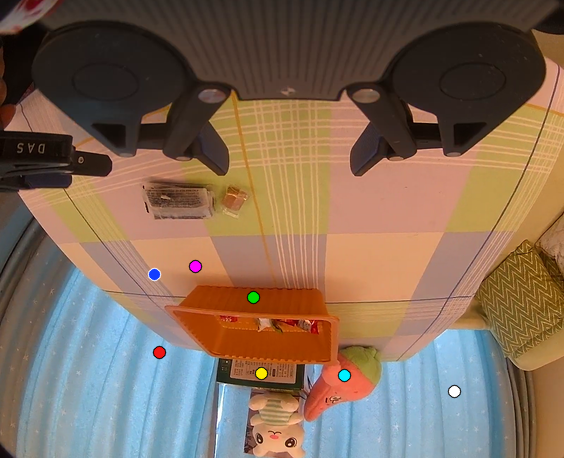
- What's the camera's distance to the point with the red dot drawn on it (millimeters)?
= 819
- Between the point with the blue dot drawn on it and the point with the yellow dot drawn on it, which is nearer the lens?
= point with the blue dot drawn on it
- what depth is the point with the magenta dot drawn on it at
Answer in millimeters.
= 384
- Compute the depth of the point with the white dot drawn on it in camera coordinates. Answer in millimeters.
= 849
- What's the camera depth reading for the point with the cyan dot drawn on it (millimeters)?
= 537
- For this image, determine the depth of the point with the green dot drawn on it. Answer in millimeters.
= 391
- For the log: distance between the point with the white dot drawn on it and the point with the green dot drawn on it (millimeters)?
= 1104
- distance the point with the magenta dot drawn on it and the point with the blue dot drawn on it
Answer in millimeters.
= 106
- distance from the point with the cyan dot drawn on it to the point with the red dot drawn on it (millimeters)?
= 678
